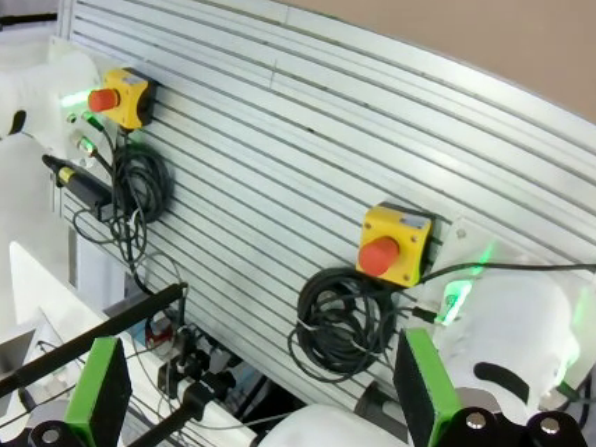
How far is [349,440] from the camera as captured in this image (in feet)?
0.960

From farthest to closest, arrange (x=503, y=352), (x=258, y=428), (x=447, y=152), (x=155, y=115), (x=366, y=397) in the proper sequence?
(x=258, y=428)
(x=155, y=115)
(x=366, y=397)
(x=447, y=152)
(x=503, y=352)

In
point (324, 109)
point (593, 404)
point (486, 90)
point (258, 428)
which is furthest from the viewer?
point (593, 404)

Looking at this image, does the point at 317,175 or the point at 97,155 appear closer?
the point at 317,175

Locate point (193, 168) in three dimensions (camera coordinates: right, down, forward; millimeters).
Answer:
(-168, -88, 801)

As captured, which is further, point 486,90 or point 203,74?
point 203,74

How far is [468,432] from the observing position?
0.332ft

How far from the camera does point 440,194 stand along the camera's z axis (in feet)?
1.946

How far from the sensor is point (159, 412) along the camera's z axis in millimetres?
943

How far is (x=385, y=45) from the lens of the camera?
56.6cm

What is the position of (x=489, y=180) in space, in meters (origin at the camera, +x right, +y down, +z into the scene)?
(0.220, -0.047, 0.554)

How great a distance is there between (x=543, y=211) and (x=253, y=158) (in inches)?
15.90

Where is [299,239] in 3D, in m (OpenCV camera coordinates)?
(0.002, 0.023, 0.730)

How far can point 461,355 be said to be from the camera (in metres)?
0.445

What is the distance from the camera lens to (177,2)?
0.707 metres

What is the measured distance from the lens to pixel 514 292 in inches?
20.43

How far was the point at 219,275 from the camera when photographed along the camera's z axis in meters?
0.846

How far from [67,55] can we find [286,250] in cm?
56.9

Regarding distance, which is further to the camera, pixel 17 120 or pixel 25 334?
pixel 25 334

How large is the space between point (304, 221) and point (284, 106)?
162 millimetres

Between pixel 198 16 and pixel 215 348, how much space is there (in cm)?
59.2

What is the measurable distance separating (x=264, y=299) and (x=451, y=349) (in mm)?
393

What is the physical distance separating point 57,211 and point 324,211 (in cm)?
69.9
